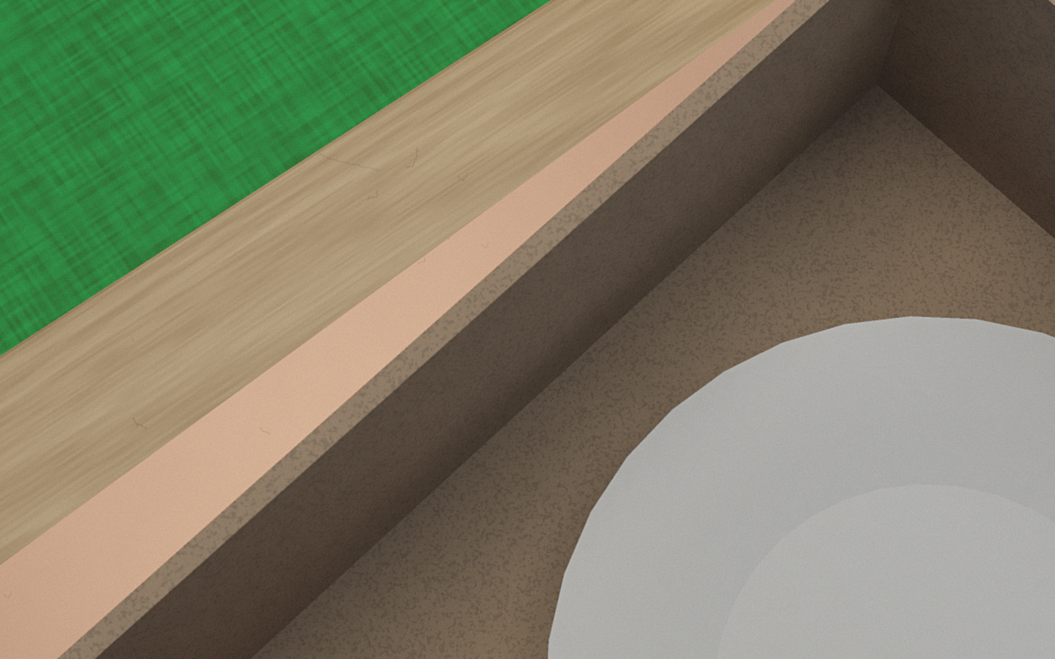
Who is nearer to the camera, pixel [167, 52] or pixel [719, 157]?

Pixel [719, 157]

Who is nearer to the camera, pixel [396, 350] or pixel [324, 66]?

Pixel [396, 350]

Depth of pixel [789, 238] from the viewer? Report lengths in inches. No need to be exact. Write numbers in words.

Twenty-six inches

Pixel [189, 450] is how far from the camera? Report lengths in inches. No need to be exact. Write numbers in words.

Twenty-five inches

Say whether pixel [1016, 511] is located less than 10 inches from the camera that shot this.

No

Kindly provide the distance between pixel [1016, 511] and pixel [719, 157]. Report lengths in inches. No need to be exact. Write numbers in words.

Six inches

